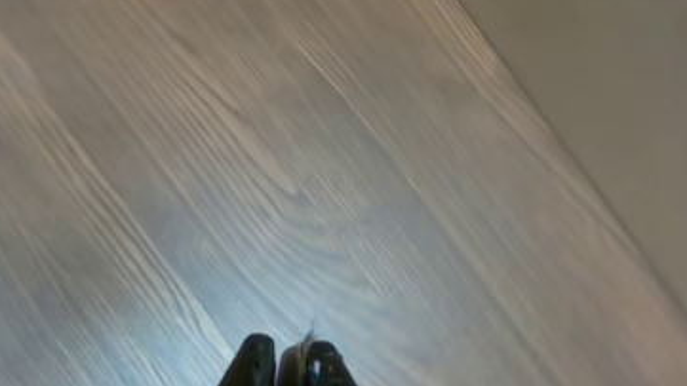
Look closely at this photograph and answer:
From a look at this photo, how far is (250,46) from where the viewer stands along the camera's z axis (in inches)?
20.98

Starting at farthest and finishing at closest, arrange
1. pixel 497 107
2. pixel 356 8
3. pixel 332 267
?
pixel 497 107 > pixel 356 8 > pixel 332 267

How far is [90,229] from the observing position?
466 millimetres

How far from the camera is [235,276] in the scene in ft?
1.649

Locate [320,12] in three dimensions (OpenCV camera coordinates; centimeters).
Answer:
(-2.2, -16.7, 56.3)

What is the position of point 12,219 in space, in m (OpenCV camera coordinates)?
(-0.247, 0.020, 0.446)

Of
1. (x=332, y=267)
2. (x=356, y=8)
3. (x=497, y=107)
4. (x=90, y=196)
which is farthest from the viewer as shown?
(x=497, y=107)

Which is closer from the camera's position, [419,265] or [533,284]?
[419,265]

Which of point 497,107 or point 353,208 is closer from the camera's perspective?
point 353,208

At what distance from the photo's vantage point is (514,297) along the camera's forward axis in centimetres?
59.7

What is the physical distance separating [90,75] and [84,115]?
3.4 centimetres

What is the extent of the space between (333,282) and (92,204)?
0.208 m

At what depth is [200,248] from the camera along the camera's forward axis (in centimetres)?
49.6

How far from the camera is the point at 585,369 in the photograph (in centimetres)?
61.5

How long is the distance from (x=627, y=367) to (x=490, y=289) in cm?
16.9

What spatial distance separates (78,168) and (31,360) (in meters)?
0.145

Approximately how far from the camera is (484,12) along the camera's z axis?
0.605m

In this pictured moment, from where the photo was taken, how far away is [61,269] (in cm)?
45.5

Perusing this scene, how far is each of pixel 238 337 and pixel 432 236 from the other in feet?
0.646

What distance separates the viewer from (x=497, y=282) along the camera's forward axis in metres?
0.593

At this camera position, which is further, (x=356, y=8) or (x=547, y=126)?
(x=547, y=126)

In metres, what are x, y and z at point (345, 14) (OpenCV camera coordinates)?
(0.001, -0.168, 0.572)
